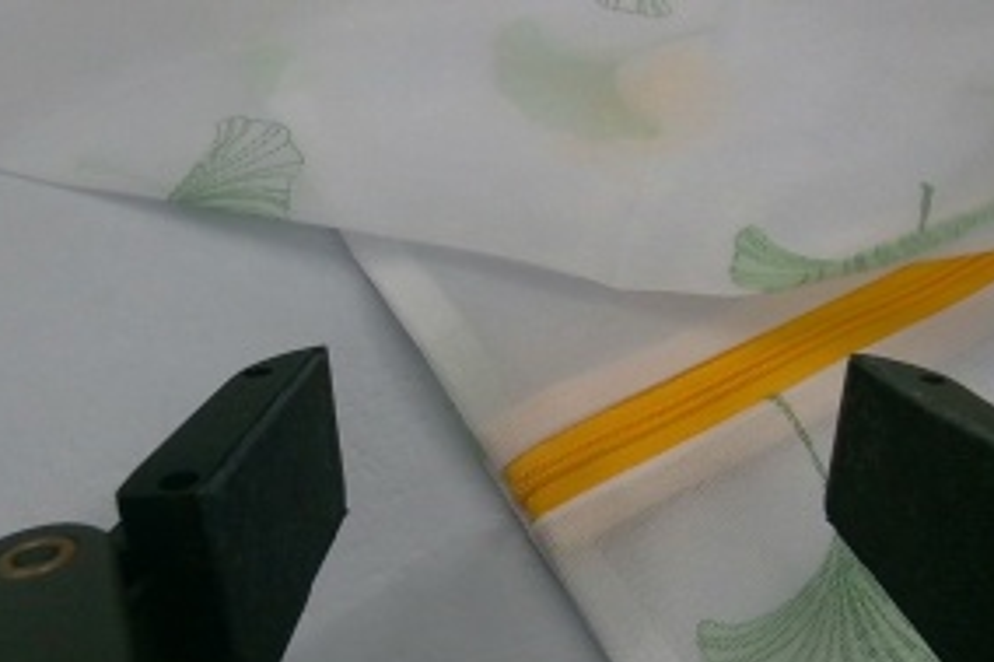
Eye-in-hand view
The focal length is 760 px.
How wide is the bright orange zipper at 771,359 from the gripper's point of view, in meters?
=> That'd be about 0.013m.
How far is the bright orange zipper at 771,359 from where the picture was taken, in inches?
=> Looks like 6.0in.
